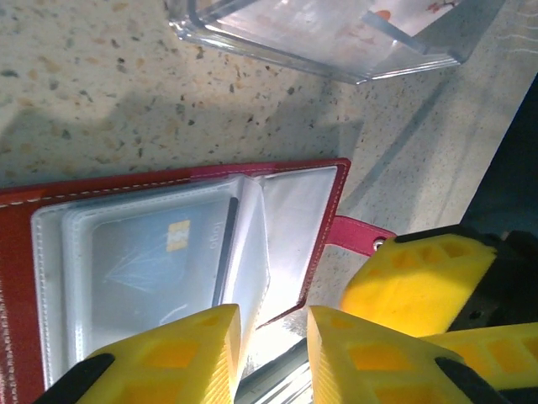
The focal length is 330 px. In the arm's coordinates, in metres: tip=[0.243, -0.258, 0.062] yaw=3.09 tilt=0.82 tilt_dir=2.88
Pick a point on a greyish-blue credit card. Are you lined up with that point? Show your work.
Greyish-blue credit card: at (151, 252)
Where the gripper would land if lowered vertically: (193, 253)
Offset right in the picture ≈ -0.013 m
Offset up in the picture ≈ 0.009 m
Picture right, in the arm's axes = (cos(yaw), sin(yaw)) = (cos(3.09), sin(3.09)) = (-0.999, 0.052)
Picture up, in the arm's axes = (-sin(yaw), cos(yaw)) = (-0.052, -0.999)
Move = offset right × picture right + offset up × picture up = -0.013 × (-0.999, 0.052) + 0.009 × (-0.052, -0.999) = (0.013, -0.010) m
New position = tip + move = (0.243, -0.258) + (0.013, -0.010) = (0.256, -0.268) m
Distance to move = √(0.013² + (-0.010)²) = 0.016 m
Lined up (within 0.02 m)? 0.016 < 0.02, so yes
